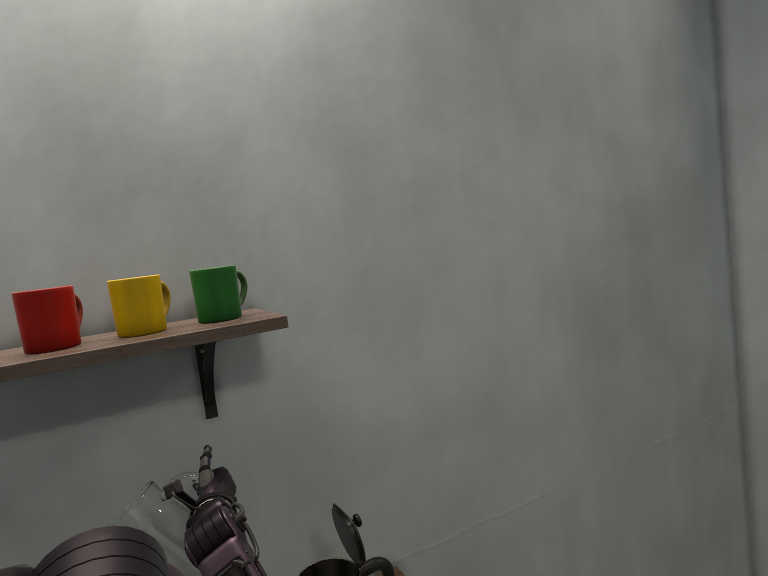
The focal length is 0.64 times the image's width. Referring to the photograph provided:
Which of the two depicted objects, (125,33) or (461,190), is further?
(461,190)

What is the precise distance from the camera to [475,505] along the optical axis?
4.413 ft

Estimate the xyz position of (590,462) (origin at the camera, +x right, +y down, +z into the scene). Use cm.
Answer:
(64.4, 54.4, 154.9)

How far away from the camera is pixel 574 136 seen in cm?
149.7

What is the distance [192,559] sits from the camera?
624 mm

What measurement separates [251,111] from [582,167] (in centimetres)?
99.9

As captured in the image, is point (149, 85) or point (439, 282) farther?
point (439, 282)

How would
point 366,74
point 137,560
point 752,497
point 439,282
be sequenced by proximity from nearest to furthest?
point 137,560 < point 366,74 < point 439,282 < point 752,497

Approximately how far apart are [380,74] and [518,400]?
3.100 ft

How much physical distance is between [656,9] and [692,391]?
1.326 metres

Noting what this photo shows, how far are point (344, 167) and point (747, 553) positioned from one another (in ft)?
7.177

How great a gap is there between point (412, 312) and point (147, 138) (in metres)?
0.696

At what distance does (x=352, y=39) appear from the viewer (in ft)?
3.808

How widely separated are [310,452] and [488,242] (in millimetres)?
709

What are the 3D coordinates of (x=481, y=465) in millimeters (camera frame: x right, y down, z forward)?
(266, 483, 1353)

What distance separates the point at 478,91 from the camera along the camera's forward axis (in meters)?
1.330

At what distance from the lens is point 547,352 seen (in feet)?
4.786

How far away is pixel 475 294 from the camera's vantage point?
4.380 feet

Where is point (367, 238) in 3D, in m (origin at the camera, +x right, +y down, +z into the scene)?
(-0.039, -0.118, 1.186)

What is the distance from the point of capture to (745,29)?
173.8 cm

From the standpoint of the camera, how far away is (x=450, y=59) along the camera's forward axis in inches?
50.69

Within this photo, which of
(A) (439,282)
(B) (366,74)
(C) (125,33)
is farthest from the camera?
(A) (439,282)

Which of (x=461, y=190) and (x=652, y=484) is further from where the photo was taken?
(x=652, y=484)
